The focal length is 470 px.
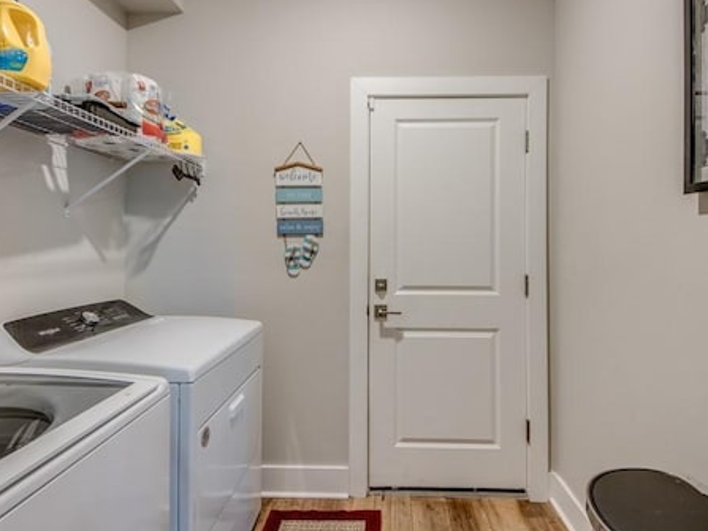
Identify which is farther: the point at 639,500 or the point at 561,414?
the point at 561,414

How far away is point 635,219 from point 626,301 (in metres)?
0.28

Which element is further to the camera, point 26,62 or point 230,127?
point 230,127

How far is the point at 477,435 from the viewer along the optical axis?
2.32m

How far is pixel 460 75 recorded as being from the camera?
7.27 feet

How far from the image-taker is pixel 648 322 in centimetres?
146

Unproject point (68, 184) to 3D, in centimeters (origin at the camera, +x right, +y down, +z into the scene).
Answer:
(-113, -32, 187)

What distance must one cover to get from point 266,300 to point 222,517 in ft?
3.19

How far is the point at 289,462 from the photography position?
2.37 m

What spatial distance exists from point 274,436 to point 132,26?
84.1 inches

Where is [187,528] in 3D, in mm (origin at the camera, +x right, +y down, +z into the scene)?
(-460, 724, 1356)

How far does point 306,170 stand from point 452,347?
3.65ft

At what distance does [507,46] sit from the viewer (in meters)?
2.21

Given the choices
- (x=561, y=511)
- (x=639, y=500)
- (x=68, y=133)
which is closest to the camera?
(x=639, y=500)

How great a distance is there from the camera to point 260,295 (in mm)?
2325

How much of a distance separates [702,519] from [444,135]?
5.59ft

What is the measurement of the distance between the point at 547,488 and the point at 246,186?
204 cm

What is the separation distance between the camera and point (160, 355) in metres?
1.41

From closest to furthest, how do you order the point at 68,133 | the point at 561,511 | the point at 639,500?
the point at 639,500
the point at 68,133
the point at 561,511

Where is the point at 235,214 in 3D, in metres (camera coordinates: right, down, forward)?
(-0.58, -0.25, 2.31)

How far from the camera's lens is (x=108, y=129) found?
5.11 feet

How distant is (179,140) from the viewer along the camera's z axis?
6.65ft

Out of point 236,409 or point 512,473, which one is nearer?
point 236,409
